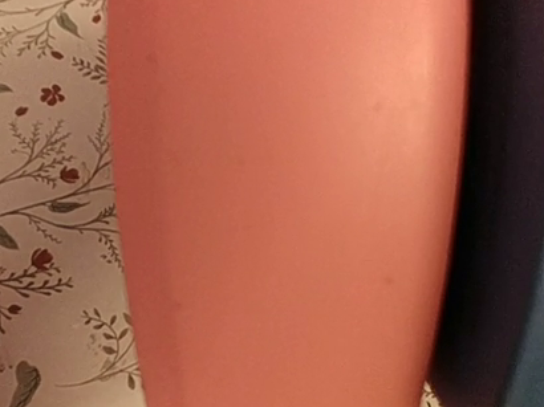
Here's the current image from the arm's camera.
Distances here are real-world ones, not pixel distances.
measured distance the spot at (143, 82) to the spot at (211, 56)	0.6 cm
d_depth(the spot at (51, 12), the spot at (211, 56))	25.6 cm
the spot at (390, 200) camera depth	3.6 cm
